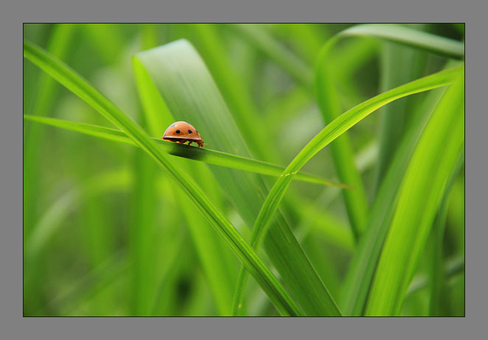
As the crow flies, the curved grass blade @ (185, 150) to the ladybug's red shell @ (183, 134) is 3 millimeters.
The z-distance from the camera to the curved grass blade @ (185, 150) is 97 millimeters.
